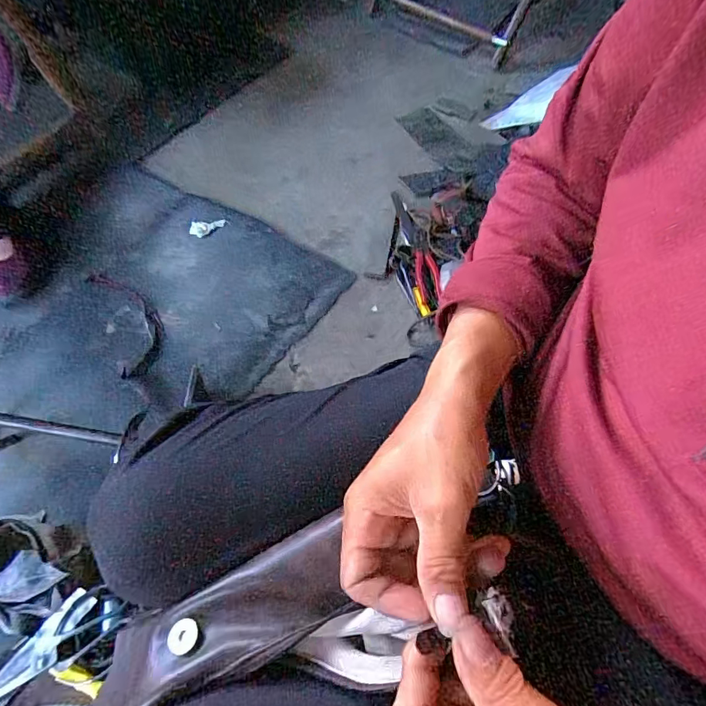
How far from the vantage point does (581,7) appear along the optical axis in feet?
3.541

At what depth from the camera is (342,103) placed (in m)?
0.920

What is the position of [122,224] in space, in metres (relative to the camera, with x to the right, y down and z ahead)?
(-0.444, -0.247, 0.853)

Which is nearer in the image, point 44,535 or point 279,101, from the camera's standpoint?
point 44,535

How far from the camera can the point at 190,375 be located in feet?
2.490

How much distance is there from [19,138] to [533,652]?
93.3 cm

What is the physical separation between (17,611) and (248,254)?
65.7 centimetres

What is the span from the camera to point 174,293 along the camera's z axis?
84.4cm

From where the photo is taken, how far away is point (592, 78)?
0.259 m

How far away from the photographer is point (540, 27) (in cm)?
104.8

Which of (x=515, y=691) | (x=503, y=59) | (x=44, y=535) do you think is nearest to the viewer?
(x=515, y=691)

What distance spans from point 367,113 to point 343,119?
0.213 ft

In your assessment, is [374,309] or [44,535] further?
[374,309]

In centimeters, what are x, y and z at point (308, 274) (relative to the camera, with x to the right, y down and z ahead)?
(-9.2, -16.1, 90.4)

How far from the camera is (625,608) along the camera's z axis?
26.2 centimetres

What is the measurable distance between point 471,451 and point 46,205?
2.856 feet

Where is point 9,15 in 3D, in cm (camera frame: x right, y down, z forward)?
(-42.4, -41.6, 54.6)

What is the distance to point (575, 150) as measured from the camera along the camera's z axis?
28.8cm

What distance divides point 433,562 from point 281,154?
93.8 cm

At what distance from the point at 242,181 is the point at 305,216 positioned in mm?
154

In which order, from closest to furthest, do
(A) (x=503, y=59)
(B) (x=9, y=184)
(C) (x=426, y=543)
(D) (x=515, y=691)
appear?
1. (D) (x=515, y=691)
2. (C) (x=426, y=543)
3. (B) (x=9, y=184)
4. (A) (x=503, y=59)

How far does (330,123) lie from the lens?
3.110 feet
